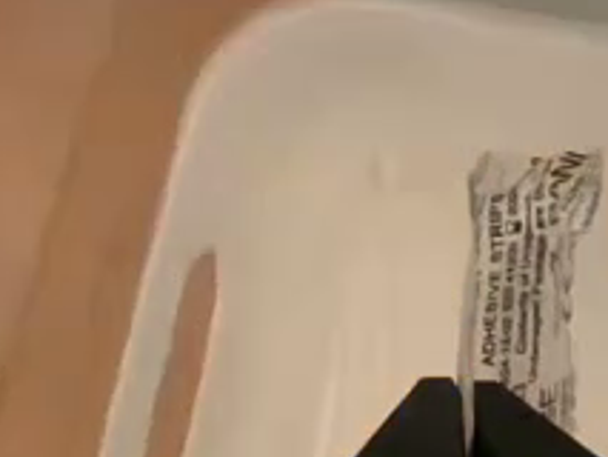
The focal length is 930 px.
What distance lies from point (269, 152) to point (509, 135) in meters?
0.046

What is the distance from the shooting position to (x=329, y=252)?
0.205 meters

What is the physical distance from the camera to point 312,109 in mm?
161

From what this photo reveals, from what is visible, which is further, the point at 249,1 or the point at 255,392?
the point at 249,1

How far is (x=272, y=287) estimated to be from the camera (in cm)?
18.6

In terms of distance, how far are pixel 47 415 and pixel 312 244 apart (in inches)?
3.05

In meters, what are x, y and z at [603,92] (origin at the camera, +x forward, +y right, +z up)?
(0.147, 0.049, 0.022)

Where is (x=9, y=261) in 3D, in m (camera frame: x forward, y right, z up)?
(0.230, -0.071, -0.008)

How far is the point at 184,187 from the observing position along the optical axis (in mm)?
144

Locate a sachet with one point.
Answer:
[526,278]

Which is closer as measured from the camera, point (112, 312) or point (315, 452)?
point (315, 452)

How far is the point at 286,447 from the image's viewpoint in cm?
20.1

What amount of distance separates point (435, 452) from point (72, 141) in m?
0.173

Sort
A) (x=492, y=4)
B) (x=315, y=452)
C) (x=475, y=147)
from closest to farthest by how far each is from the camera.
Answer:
(x=475, y=147), (x=315, y=452), (x=492, y=4)

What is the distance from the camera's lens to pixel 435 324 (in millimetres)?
205

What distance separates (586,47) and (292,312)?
0.089 meters

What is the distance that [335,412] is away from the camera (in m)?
0.204

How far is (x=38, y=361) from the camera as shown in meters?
0.223
